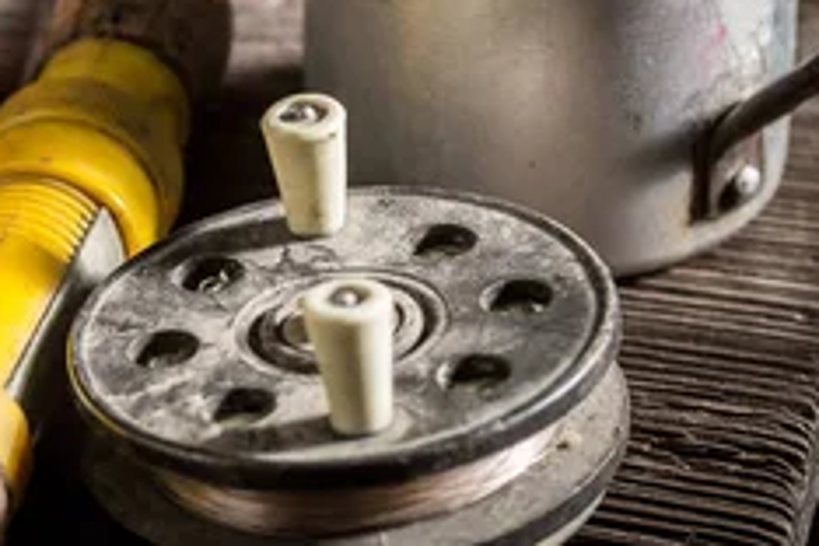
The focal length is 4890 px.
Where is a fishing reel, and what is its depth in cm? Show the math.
Location: (351, 390)
Endpoints: (78, 397), (617, 383)
Size in the image = sqrt((617 - 78)^2 + (397 - 383)^2) = 539 px
Real size: about 8.2 cm
Distance from the camera = focal length * real size / size in the image = 4890 * 8.2 / 539 = 74.4 cm
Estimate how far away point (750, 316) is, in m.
0.816
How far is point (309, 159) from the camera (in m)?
0.756
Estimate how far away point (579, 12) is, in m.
0.790
